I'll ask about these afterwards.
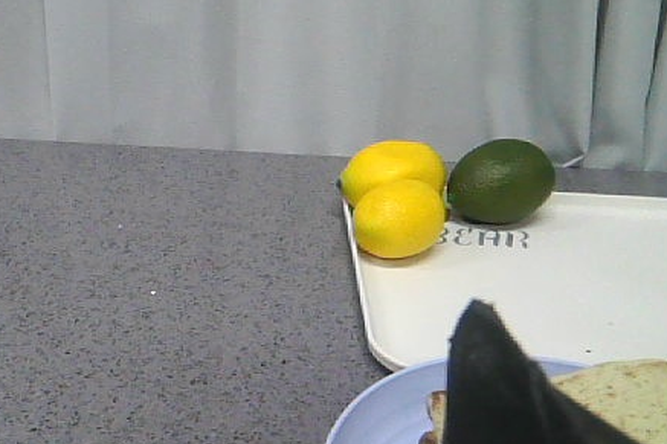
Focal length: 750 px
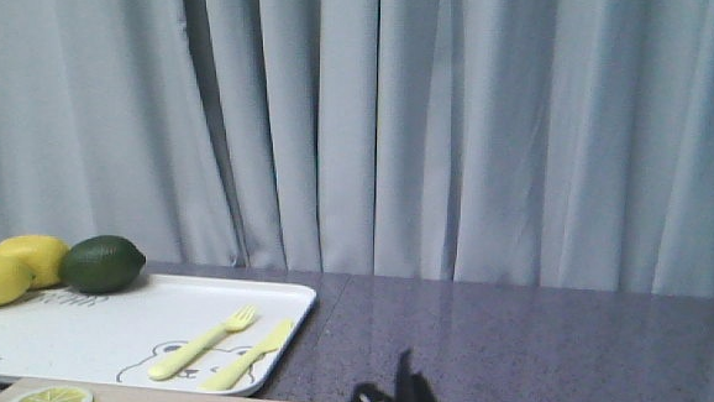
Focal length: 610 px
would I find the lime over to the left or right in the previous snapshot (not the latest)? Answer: Right.
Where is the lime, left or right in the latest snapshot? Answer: Left.
